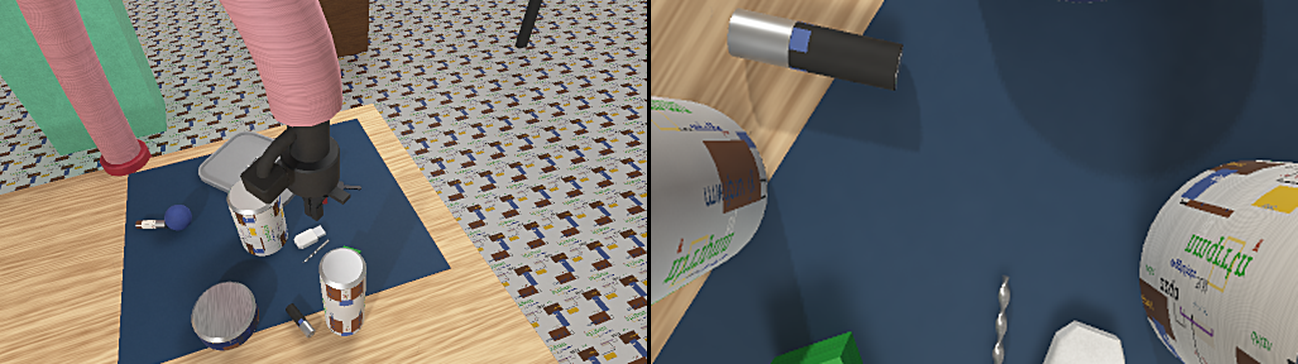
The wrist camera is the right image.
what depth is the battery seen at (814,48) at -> The camera is 0.207 m from the battery seen at (814,48).
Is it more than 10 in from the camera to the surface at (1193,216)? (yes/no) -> no
